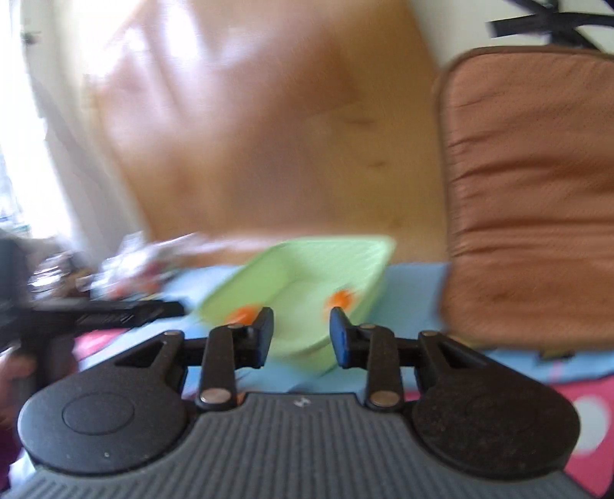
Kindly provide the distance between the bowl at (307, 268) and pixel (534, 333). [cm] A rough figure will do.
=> approx. 28 cm
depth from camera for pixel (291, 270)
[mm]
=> approx. 388 mm
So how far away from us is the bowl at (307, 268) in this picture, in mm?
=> approx. 379 mm
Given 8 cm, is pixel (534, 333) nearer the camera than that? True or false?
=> false
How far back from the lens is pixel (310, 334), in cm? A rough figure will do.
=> approx. 28 cm
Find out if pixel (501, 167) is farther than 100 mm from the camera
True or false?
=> true
